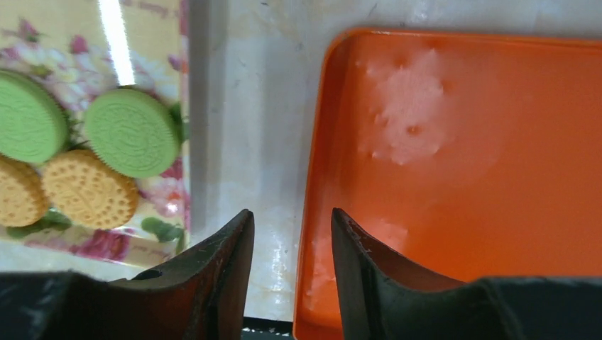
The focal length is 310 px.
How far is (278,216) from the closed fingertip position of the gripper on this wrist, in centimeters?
2.8

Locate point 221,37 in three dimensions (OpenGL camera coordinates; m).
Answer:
(-0.034, 0.058, -0.131)

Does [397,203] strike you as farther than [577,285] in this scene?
Yes

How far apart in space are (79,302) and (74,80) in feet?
0.483

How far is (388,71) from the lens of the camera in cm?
13.1

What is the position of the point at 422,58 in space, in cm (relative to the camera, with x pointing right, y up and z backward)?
(5.0, 4.7, -12.7)

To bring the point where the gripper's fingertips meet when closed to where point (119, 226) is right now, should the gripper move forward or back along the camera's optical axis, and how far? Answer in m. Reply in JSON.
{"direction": "forward", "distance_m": 0.023}

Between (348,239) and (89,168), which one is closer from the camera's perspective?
(348,239)

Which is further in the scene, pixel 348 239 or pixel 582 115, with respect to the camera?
pixel 582 115

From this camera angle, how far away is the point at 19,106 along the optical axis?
0.466 feet

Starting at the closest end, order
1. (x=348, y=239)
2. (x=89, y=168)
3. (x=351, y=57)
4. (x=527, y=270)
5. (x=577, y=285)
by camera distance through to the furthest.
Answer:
(x=577, y=285) < (x=348, y=239) < (x=351, y=57) < (x=89, y=168) < (x=527, y=270)

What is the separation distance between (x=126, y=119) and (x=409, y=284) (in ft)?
0.451

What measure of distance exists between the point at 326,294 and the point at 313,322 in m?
0.031

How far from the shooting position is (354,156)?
0.151 m

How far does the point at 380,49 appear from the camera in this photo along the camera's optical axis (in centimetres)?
12.6

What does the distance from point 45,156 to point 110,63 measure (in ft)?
0.207

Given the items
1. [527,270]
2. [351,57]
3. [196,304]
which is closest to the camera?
[196,304]

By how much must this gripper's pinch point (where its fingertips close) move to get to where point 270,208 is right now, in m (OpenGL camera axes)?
(-0.014, 0.000, -0.024)

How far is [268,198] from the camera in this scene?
17.0cm

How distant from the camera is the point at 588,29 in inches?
4.61

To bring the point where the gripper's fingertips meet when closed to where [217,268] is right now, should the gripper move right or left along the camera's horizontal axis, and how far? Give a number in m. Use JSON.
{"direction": "left", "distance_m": 0.018}

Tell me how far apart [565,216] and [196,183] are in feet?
0.639

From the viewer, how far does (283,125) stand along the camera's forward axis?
14.8cm

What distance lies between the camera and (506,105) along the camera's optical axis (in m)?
0.132

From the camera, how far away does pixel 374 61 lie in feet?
0.424

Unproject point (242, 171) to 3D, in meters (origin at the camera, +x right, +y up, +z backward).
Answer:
(-0.031, 0.000, -0.163)

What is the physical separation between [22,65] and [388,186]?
183mm
